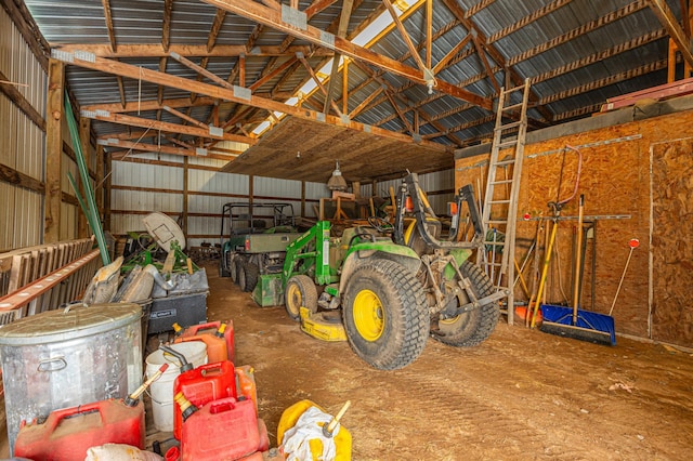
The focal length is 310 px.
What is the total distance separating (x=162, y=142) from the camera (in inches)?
467

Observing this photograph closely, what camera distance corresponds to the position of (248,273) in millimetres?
7086

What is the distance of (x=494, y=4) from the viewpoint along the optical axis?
221 inches

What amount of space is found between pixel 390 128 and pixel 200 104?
5.77 metres

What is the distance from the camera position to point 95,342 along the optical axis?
1.65m

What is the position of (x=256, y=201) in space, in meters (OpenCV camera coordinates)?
(-4.26, -1.35, 14.40)

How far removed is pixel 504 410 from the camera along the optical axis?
8.28 ft

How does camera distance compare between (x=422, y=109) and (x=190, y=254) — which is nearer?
(x=422, y=109)

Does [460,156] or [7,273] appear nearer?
[7,273]

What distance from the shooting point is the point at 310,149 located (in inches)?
349

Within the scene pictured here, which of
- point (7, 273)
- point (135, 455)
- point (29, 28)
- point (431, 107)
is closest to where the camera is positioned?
point (135, 455)

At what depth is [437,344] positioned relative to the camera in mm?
3977

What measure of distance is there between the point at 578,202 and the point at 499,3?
385 cm

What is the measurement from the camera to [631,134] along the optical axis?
438 centimetres

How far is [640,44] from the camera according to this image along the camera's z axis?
5164 mm

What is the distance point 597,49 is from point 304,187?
38.7ft

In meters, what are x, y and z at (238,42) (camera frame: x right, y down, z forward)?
(-2.14, -3.73, 6.07)

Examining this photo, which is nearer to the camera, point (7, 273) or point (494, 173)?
point (7, 273)

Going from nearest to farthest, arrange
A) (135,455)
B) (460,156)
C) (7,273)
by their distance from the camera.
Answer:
(135,455) → (7,273) → (460,156)

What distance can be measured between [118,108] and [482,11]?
849 centimetres

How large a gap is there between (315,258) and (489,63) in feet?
19.3

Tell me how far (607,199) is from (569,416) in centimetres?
359

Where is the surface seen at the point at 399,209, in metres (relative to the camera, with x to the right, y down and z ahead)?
(0.59, -0.24, 3.45)
